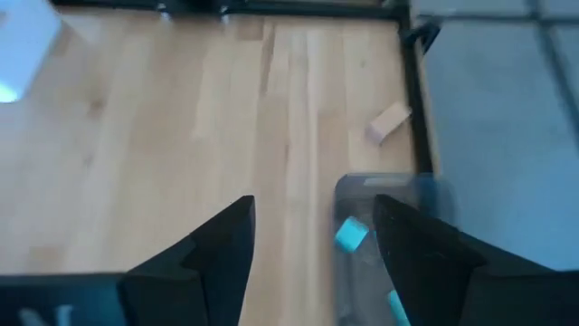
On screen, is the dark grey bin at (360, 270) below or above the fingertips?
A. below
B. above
A.
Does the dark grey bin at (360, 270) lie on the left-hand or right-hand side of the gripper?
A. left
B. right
B.
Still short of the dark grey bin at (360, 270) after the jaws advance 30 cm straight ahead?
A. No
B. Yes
A.
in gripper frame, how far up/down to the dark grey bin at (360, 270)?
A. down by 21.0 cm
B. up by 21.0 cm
A.
